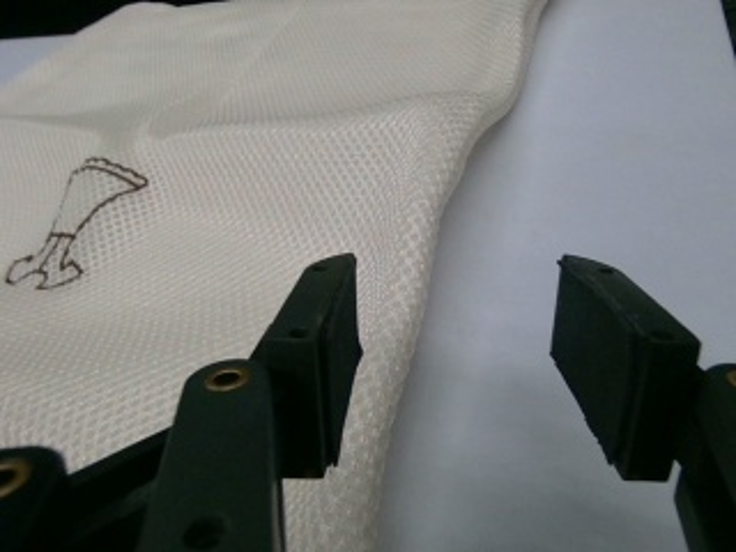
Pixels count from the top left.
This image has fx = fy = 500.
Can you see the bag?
yes
